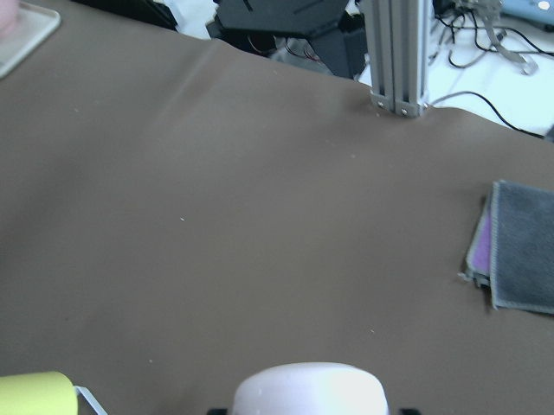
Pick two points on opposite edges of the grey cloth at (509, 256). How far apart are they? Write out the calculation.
True size ≈ 13.2 cm
Edge pixels: (509, 181), (509, 307)
Size in the image = 307 - 181 = 126 px
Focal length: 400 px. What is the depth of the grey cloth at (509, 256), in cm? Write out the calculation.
Distance = focal length · true size / size in the image = 400 · 13.2 / 126 = 41.9 cm
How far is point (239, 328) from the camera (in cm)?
43.7
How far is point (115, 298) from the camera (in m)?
0.500
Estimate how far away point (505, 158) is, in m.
0.451
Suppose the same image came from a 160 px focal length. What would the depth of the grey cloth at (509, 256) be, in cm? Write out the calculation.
Distance = focal length · true size / size in the image = 160 · 13.2 / 126 = 16.8 cm
